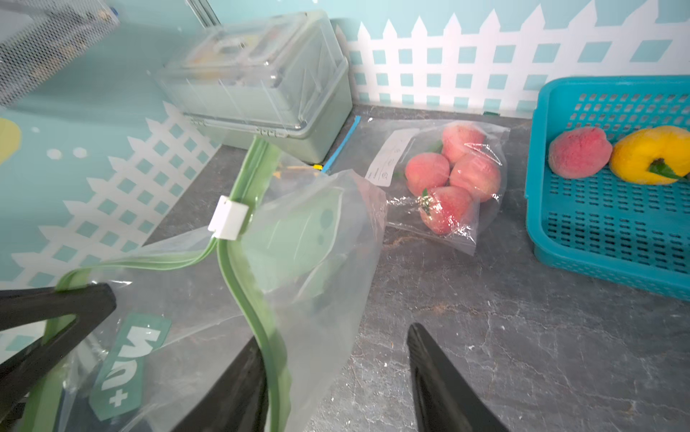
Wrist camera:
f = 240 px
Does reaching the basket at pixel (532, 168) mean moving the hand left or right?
Right, no doubt.
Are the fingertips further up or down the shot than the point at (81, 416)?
The fingertips are further up in the shot.
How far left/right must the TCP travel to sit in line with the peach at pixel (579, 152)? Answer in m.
I'd say 0.330 m right.
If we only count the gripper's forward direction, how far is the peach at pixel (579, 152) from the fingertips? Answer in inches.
10.7 in from the fingertips.
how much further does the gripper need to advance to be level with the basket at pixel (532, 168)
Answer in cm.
Still 22.9 cm.
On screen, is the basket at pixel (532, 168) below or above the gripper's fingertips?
The basket at pixel (532, 168) appears above the gripper's fingertips in the photo.
